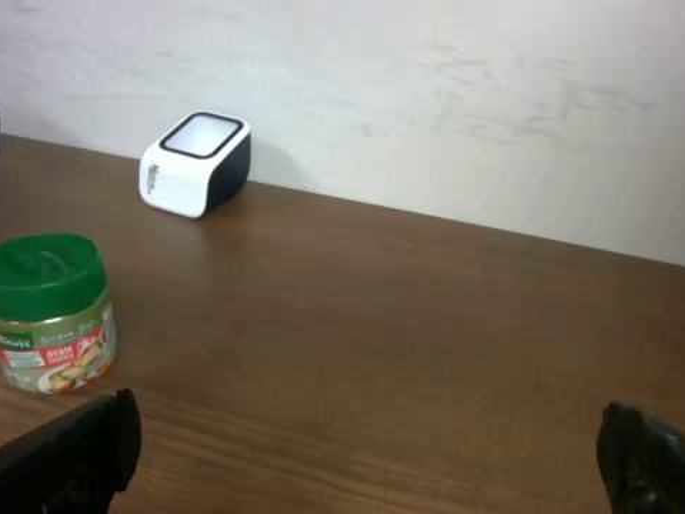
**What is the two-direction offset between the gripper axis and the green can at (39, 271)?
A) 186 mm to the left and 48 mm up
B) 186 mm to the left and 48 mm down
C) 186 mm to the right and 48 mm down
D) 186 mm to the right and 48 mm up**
B) 186 mm to the left and 48 mm down

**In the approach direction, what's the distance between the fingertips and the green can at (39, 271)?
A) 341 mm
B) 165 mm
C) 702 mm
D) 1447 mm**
B) 165 mm

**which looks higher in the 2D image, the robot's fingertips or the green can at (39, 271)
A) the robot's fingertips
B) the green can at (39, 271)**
B) the green can at (39, 271)

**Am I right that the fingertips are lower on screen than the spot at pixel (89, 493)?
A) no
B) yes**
A) no

